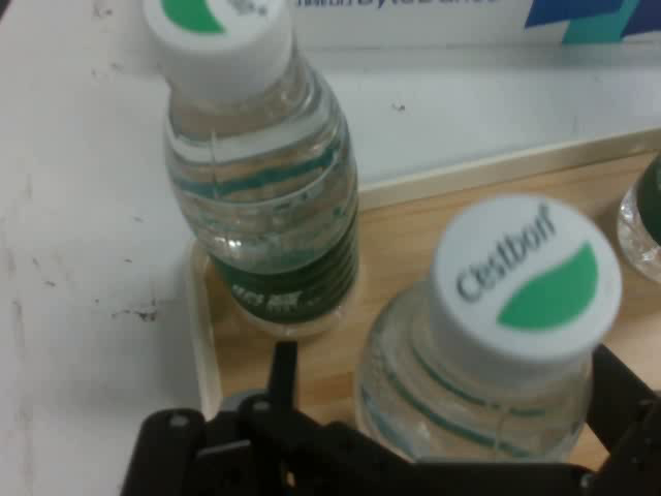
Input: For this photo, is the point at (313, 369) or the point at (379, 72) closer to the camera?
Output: point at (313, 369)
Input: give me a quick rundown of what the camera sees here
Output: Clear plastic water bottles with green labels stand in a light wooden tray on a scuffed white surface, with a third one partly visible at the right edge. The nearest bottle's white cap reads Cestbon beside a green leaf shape, and black gripper parts are at the bottom of the frame. Along the top is part of a white panel or box with printed lettering and blue and teal shapes.
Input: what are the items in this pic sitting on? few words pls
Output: a light wooden tray on a scuffed white surface
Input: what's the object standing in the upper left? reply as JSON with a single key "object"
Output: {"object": "clear plastic water bottle with a white cap and green label"}
